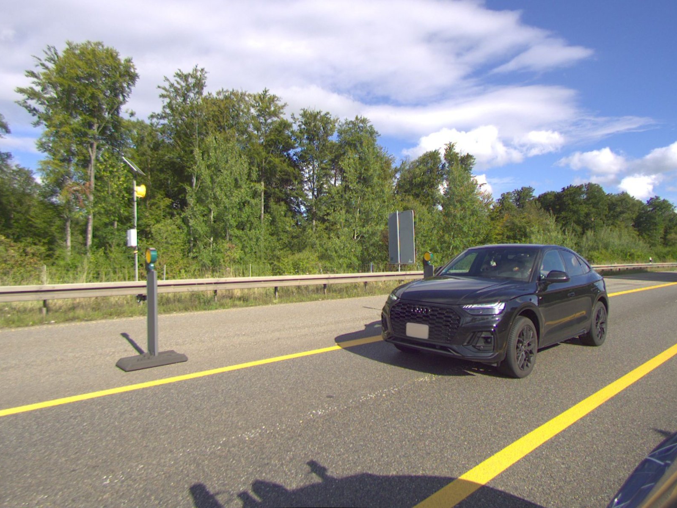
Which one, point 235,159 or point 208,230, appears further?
point 208,230

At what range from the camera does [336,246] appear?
3079cm

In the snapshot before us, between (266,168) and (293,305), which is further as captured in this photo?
(266,168)

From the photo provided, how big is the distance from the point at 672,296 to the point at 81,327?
17858mm

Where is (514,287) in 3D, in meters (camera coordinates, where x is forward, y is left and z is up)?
(5.28, -2.17, -0.39)

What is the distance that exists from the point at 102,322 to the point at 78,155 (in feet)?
160

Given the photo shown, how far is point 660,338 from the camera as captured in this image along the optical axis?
7.62 meters

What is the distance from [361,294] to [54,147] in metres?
48.4

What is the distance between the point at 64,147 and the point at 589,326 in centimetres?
5634

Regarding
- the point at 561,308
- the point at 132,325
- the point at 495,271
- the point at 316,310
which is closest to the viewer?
the point at 561,308

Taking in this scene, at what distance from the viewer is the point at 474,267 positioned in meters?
7.57

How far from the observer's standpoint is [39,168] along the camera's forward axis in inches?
1751

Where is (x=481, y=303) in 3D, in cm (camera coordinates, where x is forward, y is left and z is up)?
(505, -169, -57)

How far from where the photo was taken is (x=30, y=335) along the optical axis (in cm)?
705

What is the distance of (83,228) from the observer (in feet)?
182

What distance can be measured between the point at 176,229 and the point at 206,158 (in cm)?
425

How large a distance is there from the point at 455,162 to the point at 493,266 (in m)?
34.3

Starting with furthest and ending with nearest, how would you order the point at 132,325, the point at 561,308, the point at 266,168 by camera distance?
the point at 266,168 > the point at 132,325 > the point at 561,308

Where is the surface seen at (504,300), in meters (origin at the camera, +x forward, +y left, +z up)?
(5.03, -1.94, -0.52)

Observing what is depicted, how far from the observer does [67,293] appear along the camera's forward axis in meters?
8.81

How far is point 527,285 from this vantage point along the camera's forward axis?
5353 millimetres

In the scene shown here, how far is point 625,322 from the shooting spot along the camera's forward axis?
30.6 feet

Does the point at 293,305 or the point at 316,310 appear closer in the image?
the point at 316,310
